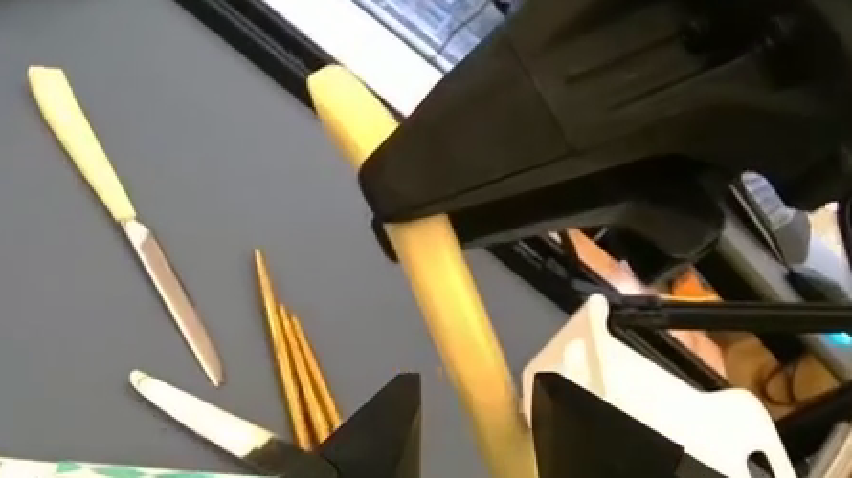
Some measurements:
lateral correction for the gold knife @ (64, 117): left
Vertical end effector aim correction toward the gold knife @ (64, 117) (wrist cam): up
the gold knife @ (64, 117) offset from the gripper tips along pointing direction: 10.3 inches
